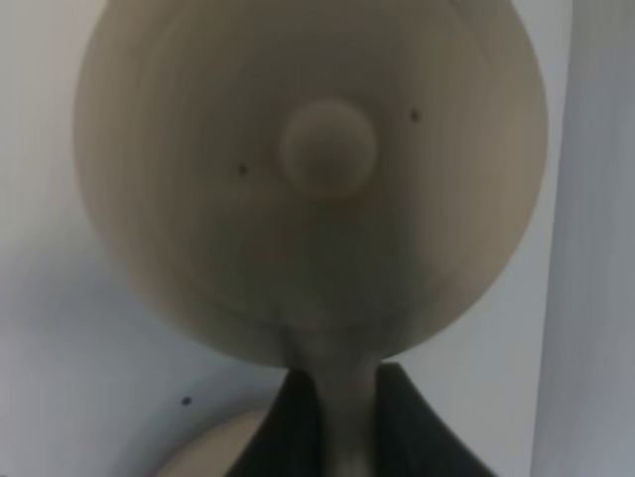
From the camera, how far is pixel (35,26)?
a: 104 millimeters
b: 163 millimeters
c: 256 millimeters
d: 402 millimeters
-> b
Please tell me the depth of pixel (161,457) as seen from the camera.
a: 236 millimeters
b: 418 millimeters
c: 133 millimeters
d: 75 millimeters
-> a
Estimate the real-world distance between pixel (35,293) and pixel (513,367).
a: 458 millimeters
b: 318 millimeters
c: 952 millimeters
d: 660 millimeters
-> b
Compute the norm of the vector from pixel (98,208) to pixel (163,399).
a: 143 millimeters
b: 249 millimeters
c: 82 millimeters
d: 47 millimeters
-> c
